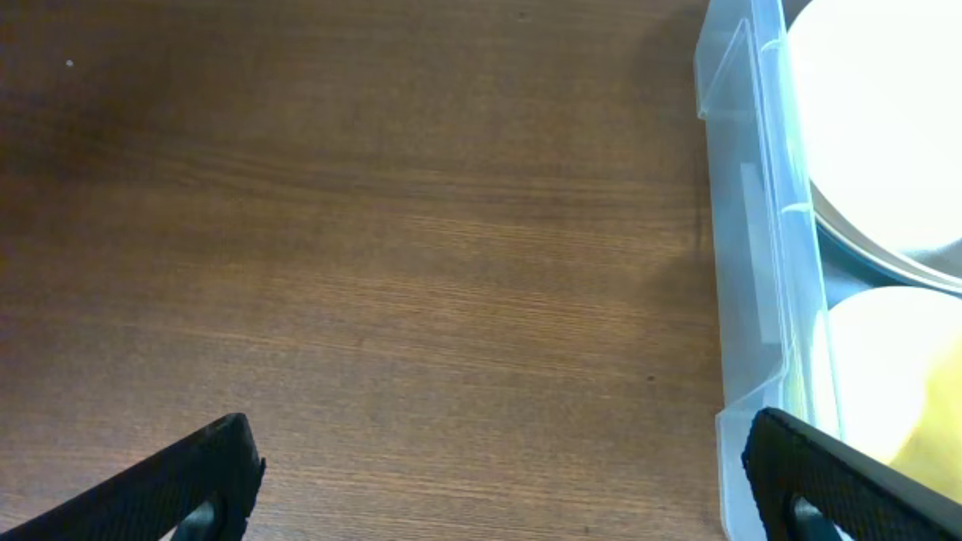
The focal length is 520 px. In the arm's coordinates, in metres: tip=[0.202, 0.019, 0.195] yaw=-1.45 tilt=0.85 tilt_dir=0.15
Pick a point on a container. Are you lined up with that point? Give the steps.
Container: at (771, 279)
Spot straight below the gripper: (514, 461)
Error right in the picture ≈ 0.104 m
Error up in the picture ≈ 0.067 m
Picture right, in the arm's axes = (cos(yaw), sin(yaw)) = (cos(-1.45), sin(-1.45)) = (0.121, -0.993)
Picture up, in the arm's axes = (-sin(yaw), cos(yaw)) = (0.993, 0.121)
Move = error right · picture right + error up · picture up = 0.104 · (0.121, -0.993) + 0.067 · (0.993, 0.121) = (0.079, -0.095) m
Goal = tip + move = (0.202, 0.019) + (0.079, -0.095) = (0.281, -0.076) m
Length of the move = √(0.079² + (-0.095)²) = 0.124 m
Lined up (within 0.02 m)? 0.124 ≥ 0.02, so no
